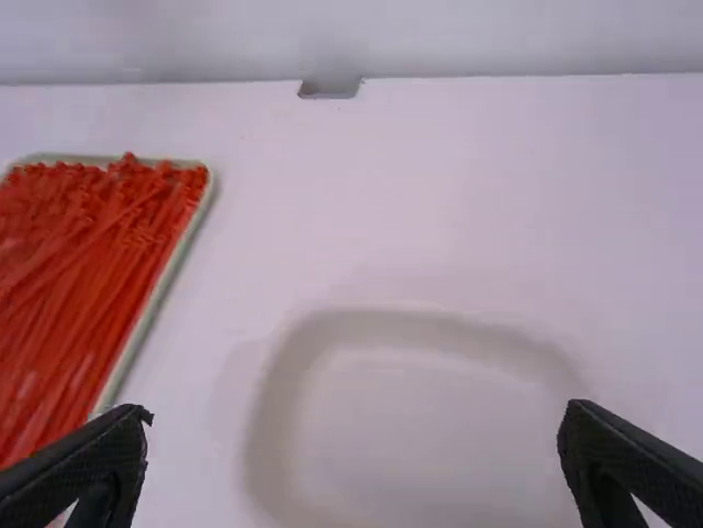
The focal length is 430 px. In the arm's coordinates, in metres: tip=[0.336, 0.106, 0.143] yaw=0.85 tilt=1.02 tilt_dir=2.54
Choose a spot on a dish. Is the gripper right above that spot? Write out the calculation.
Dish: at (417, 407)
Spot straight below the gripper: (418, 494)
Error right in the image ~ 0.002 m
Error up in the image ~ 0.049 m
Image right, in the arm's axes = (cos(yaw), sin(yaw)) = (cos(0.85), sin(0.85)) = (0.660, 0.751)
Image up, in the arm's axes = (-sin(yaw), cos(yaw)) = (-0.751, 0.660)
Move = error right * image right + error up * image up = 0.002 * (0.660, 0.751) + 0.049 * (-0.751, 0.660) = (-0.035, 0.034) m
Target = tip + move = (0.336, 0.106) + (-0.035, 0.034) = (0.301, 0.140) m
Distance to move = sqrt((-0.035)**2 + 0.034**2) = 0.049 m
Lined up (within 0.02 m)? 0.049 >= 0.02, so no
